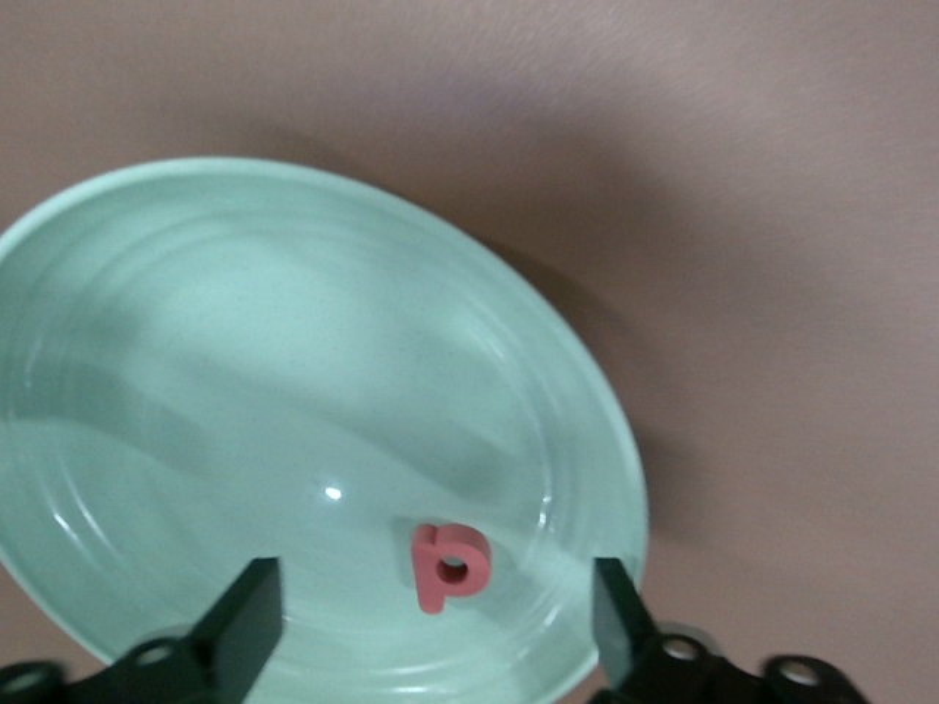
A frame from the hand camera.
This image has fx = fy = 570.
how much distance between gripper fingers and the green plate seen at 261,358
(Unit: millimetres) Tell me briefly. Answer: From the end effector fingertips to the green plate seen at 261,358 it is 79 millimetres.
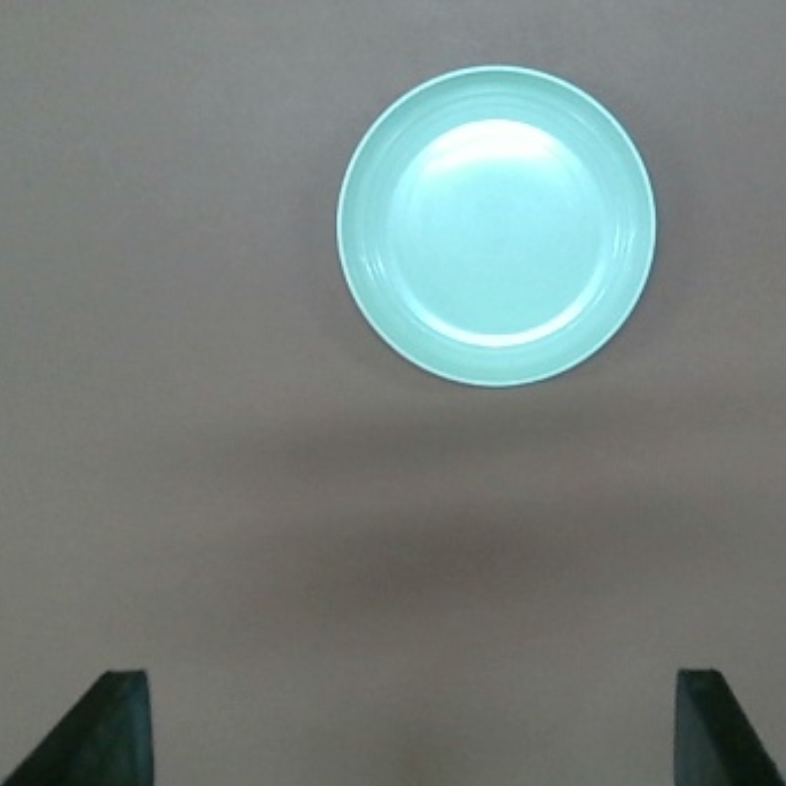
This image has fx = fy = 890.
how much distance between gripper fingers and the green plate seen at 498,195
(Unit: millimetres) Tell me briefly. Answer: From the end effector fingertips to the green plate seen at 498,195 it is 434 millimetres.
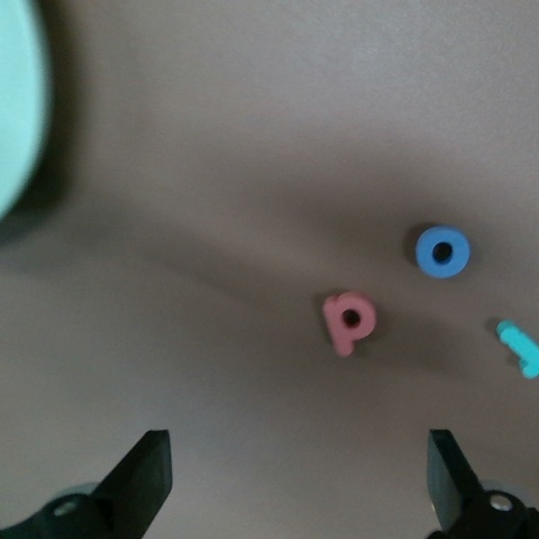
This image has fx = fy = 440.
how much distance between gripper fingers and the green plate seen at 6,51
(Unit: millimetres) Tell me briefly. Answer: From the end effector fingertips to the green plate seen at 6,51 it is 209 millimetres.
